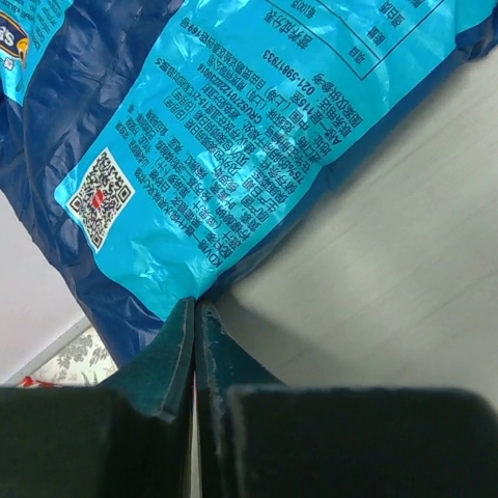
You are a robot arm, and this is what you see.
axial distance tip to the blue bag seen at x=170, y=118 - 4.9 cm
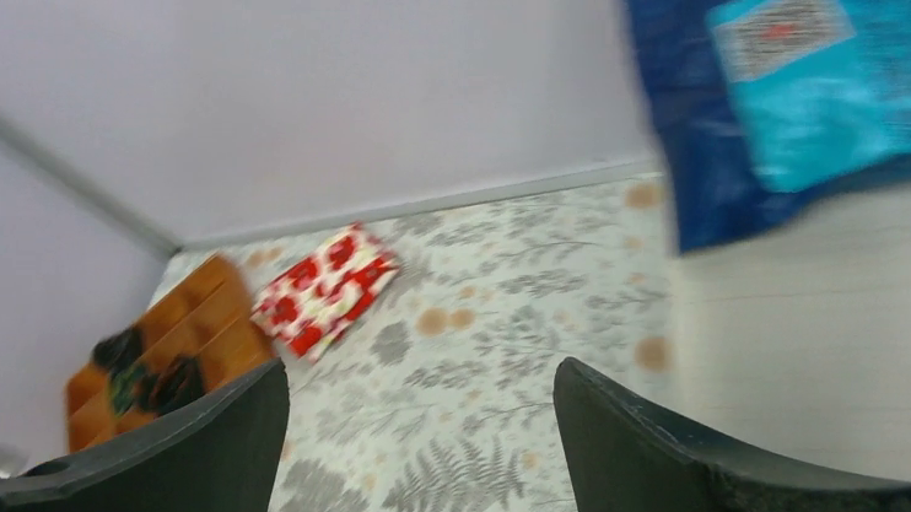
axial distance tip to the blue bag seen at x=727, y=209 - 5.5 cm
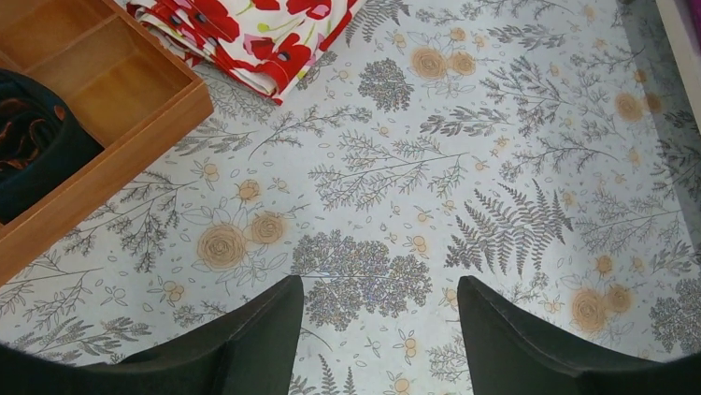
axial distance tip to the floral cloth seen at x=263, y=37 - 28.9 cm
